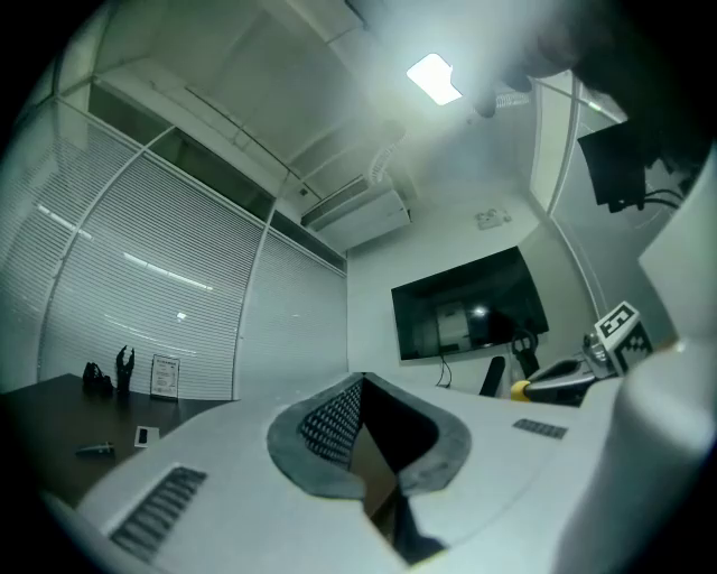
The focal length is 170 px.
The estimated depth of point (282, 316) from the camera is 143 cm.
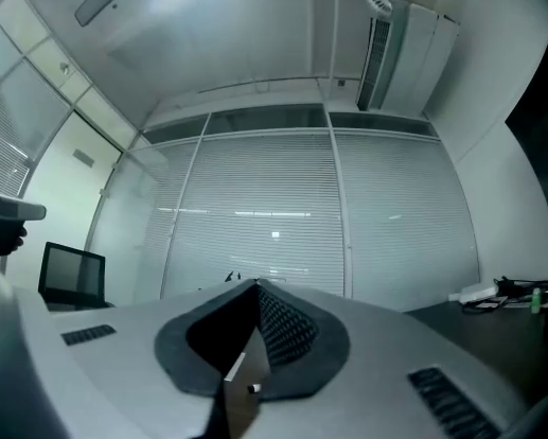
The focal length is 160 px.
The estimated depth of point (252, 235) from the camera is 111 cm.
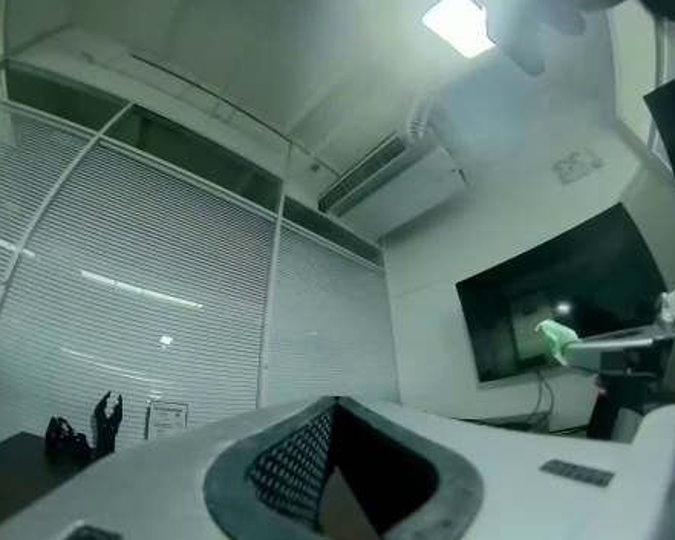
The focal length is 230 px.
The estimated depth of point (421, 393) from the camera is 172 cm.
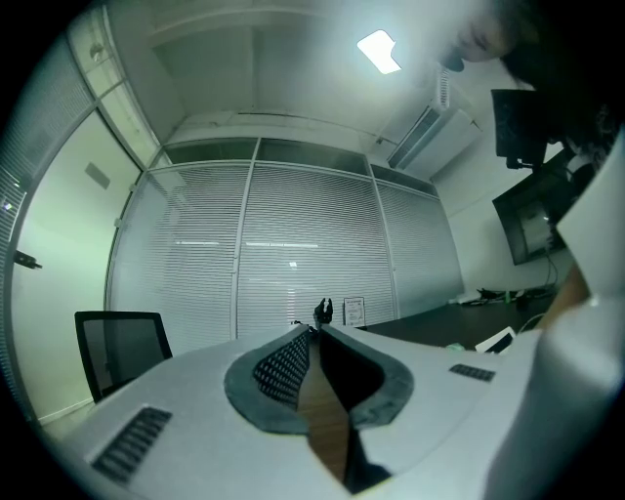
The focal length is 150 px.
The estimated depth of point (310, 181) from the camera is 135 cm.
